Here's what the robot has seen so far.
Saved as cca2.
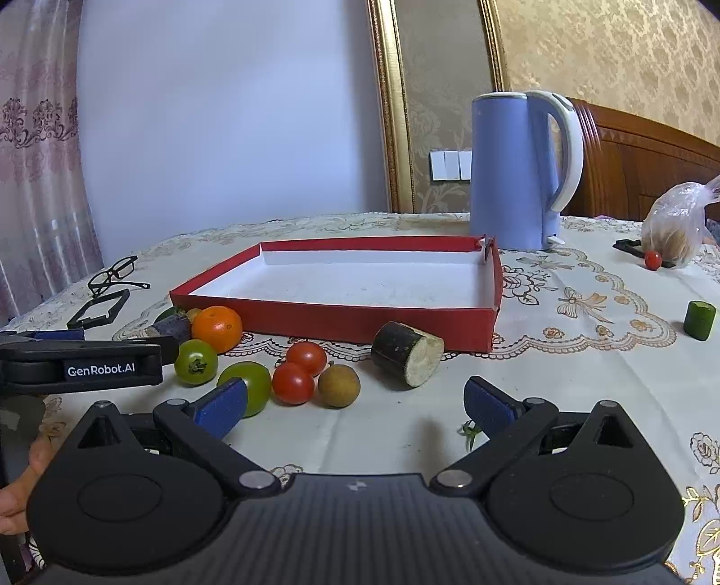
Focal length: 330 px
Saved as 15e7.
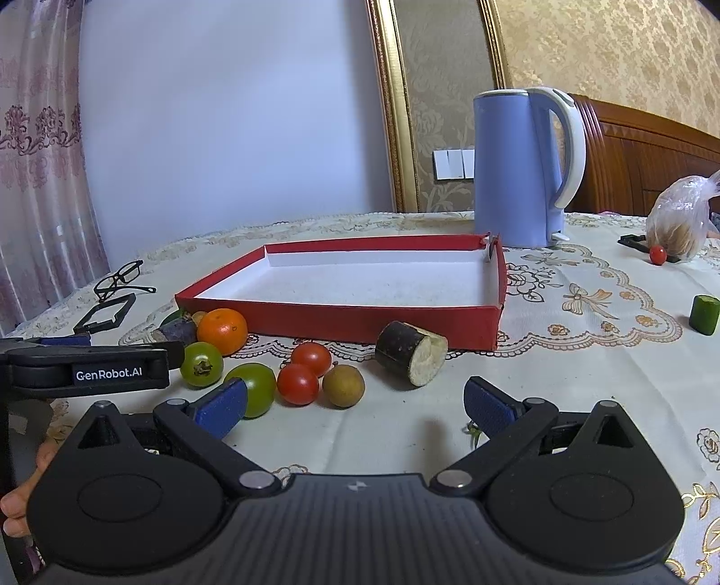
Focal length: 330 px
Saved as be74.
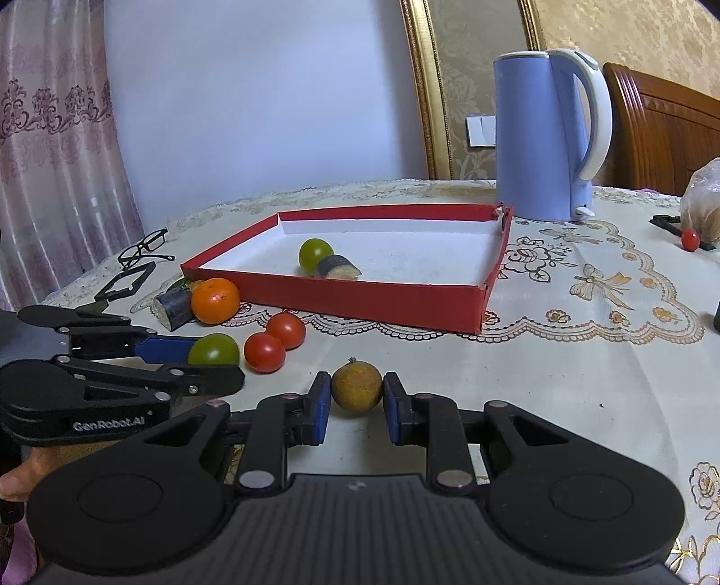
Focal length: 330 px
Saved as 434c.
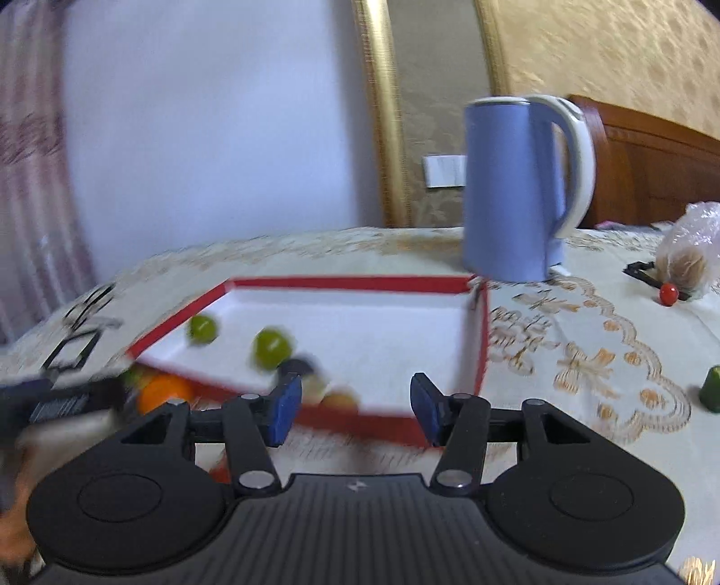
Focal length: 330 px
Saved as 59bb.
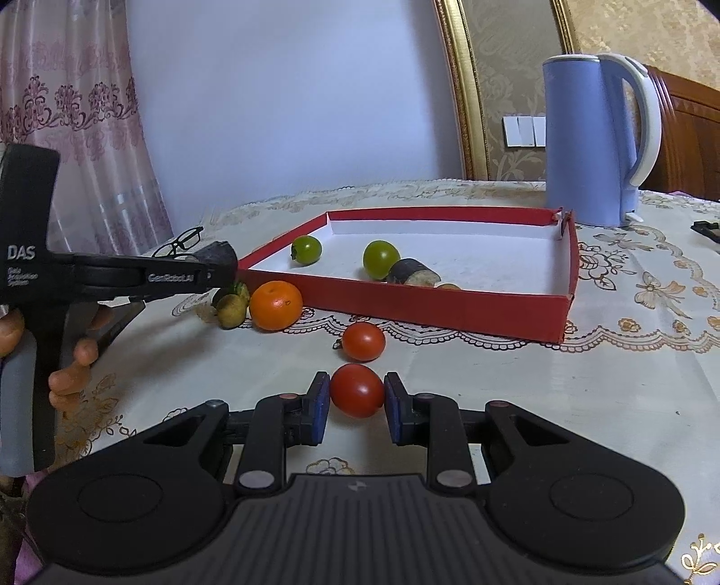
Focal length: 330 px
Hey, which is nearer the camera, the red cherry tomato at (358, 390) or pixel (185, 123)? red cherry tomato at (358, 390)
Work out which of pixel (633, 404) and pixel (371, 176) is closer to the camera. pixel (633, 404)
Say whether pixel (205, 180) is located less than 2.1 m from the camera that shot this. yes
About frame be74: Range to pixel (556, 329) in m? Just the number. 0.197
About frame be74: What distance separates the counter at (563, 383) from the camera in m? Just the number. 0.156
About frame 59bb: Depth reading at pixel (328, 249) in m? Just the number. 0.421
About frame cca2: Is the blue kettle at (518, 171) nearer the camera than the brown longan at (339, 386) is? no
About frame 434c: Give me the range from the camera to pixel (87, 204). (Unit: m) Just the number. 1.010
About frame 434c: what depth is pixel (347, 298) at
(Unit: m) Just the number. 0.377
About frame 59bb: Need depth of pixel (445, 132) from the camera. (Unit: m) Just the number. 0.925
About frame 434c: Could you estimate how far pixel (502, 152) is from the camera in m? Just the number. 0.342
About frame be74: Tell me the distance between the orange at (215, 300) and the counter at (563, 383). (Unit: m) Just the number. 0.265
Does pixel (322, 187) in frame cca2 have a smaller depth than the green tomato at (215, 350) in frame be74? no
